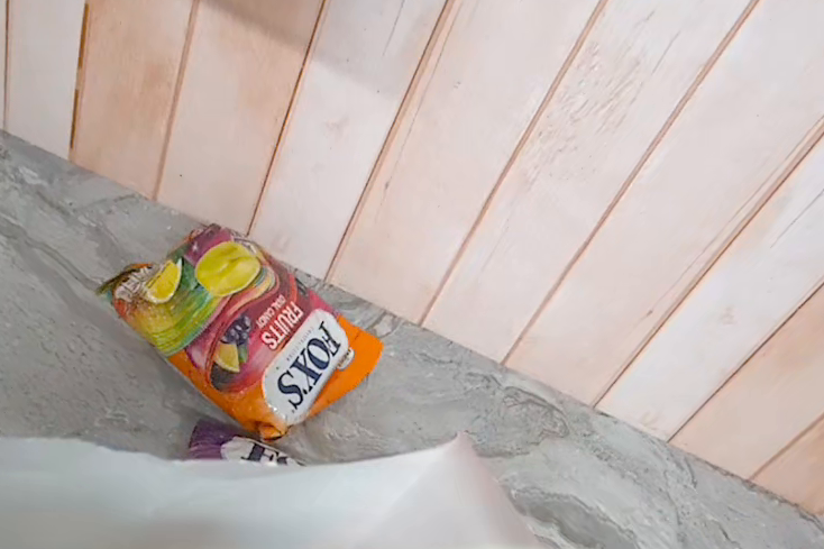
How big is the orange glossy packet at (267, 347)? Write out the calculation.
Actual size: about 12.9 cm
Opposite edges: (163, 260), (332, 402)
Size in the image = sqrt((332 - 163)^2 + (402 - 260)^2) = 221 px
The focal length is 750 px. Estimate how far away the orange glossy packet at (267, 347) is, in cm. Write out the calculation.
Depth = focal length * actual size / size in the image = 750 * 12.9 / 221 = 43.8 cm
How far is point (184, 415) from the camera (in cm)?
44.9
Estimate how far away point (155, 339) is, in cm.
43.4
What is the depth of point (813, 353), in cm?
50.9
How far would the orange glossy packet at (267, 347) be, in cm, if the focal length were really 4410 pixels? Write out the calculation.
Depth = focal length * actual size / size in the image = 4410 * 12.9 / 221 = 257.4 cm
